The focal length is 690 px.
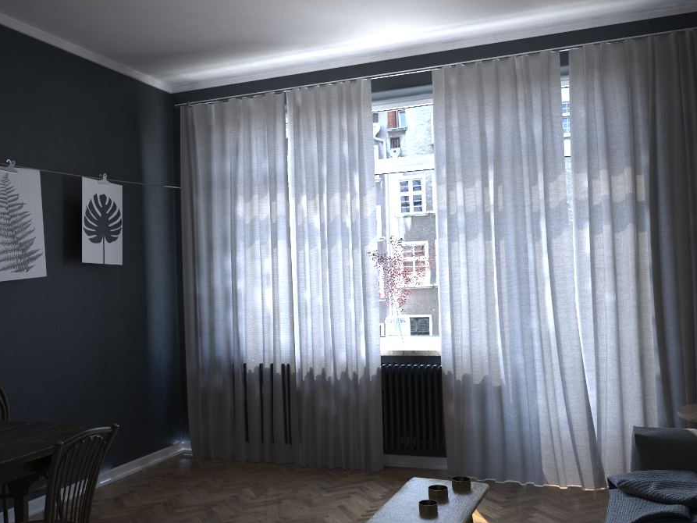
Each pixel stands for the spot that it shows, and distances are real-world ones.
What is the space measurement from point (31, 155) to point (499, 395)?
11.0ft

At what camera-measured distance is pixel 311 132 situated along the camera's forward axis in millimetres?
5078

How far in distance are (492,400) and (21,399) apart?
2942mm

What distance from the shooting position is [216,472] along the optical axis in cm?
495

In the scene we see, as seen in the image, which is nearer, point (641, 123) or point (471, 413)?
point (641, 123)

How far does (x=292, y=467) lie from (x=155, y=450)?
44.2 inches

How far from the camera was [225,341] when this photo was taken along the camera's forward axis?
5.29 m

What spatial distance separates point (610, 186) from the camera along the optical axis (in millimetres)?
4309

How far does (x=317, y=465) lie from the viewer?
196 inches

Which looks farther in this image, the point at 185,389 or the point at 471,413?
the point at 185,389

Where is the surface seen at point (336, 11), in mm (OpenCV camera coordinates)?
(-77, -1536, 4262)

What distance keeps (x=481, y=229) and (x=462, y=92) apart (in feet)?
3.03

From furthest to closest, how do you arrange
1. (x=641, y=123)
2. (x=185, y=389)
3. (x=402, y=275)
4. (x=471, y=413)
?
(x=185, y=389) → (x=402, y=275) → (x=471, y=413) → (x=641, y=123)

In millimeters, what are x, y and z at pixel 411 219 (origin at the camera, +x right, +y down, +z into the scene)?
(474, -313, 5199)

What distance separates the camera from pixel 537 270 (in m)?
4.42

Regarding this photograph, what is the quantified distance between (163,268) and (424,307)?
2099 mm

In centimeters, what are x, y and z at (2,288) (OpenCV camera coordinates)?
(-204, 16, 405)

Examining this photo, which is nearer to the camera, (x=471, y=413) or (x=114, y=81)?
(x=471, y=413)

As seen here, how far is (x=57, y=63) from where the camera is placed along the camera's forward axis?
4546 mm

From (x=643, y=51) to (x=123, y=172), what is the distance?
3639mm

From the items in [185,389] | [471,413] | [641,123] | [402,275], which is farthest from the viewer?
[185,389]

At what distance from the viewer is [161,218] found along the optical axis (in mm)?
5537

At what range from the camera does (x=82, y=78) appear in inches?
187
